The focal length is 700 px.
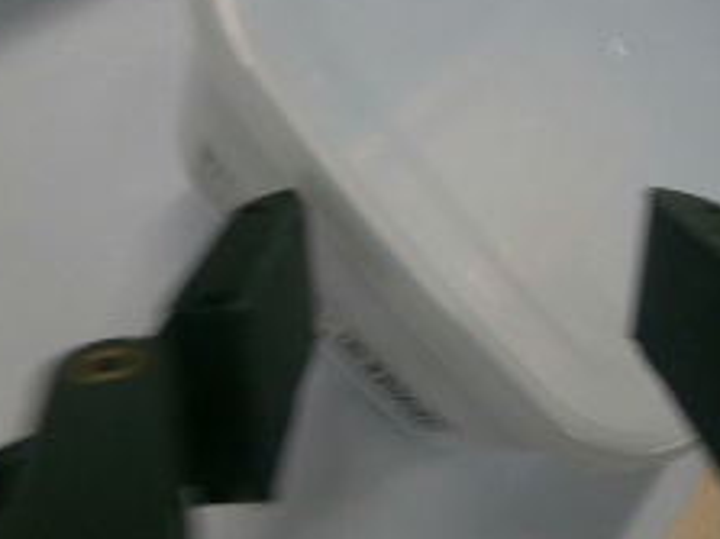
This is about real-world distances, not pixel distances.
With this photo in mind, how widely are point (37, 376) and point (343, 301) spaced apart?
0.067 metres

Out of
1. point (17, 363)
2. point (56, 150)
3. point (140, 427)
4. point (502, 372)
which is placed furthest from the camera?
point (56, 150)

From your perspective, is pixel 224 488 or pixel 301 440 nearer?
pixel 224 488

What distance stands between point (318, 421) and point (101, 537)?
10.4 cm

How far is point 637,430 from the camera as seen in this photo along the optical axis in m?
0.123

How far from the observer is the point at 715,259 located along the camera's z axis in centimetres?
8.5

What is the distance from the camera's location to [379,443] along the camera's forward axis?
0.512 feet

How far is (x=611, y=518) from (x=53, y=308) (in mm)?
133

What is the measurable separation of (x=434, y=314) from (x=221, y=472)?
0.050m

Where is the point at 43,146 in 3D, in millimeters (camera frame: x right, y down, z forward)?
(-72, -28, 167)

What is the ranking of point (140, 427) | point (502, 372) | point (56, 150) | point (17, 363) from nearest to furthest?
point (140, 427), point (502, 372), point (17, 363), point (56, 150)

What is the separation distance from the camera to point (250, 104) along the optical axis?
0.104m

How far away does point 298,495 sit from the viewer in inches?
5.83

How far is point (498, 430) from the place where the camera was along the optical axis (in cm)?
12.7

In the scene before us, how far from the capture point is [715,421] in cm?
8.8

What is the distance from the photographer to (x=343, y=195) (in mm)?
102

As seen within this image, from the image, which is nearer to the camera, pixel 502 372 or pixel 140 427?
pixel 140 427

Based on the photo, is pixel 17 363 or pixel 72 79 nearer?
pixel 17 363

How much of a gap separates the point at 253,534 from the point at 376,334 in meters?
0.051

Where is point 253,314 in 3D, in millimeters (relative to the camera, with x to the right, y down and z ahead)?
(-11, 5, 77)

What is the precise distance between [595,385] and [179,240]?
0.097m

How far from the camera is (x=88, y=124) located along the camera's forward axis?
0.565ft

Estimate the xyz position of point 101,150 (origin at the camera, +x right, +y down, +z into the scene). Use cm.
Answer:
(-6.0, -2.8, 17.0)
